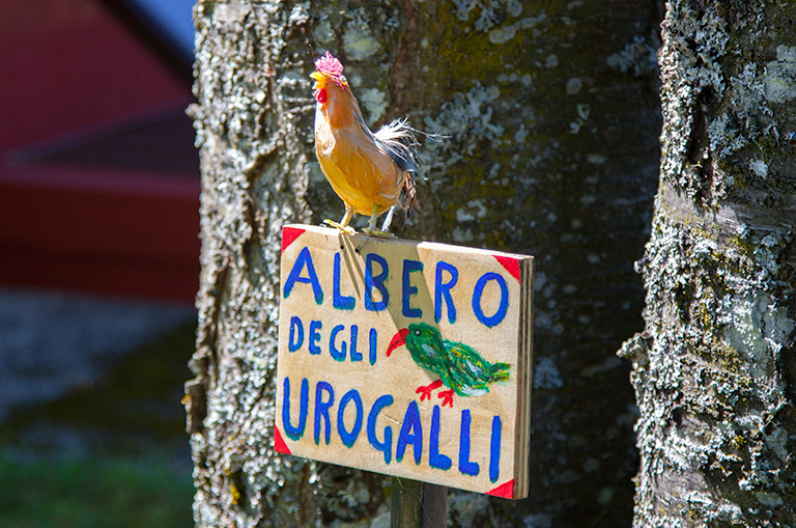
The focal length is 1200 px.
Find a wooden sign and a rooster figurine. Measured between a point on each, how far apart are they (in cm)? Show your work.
Wooden sign: at (405, 358), depth ≈ 116.7 cm
Rooster figurine: at (362, 151), depth ≈ 119.8 cm
Difference in the image plane ≈ 20.7 cm
Depth difference = 119.8 − 116.7 = 3.1 cm
Straight-line distance = √(difference in the image plane² + depth difference²) = √(20.7² + 3.1²) = 20.9 cm
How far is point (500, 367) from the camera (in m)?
1.118
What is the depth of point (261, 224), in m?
1.454
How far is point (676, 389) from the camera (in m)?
1.241
